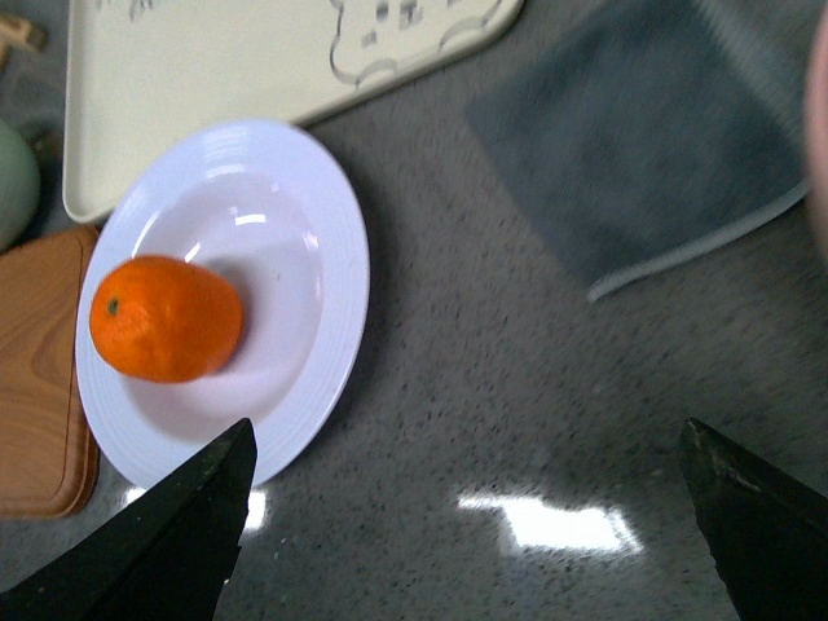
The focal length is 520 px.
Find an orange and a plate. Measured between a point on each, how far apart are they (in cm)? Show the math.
Orange: pixel (166, 320), depth ≈ 26.2 cm
Plate: pixel (330, 259), depth ≈ 27.1 cm
Difference across the image ≈ 8.8 cm
Depth difference = 27.1 − 26.2 = 0.9 cm
Distance = √(difference across the image² + depth difference²) = √(8.8² + 0.9²) = 8.8 cm
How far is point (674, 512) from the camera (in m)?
0.205
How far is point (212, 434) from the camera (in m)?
0.289
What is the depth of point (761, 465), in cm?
8.3
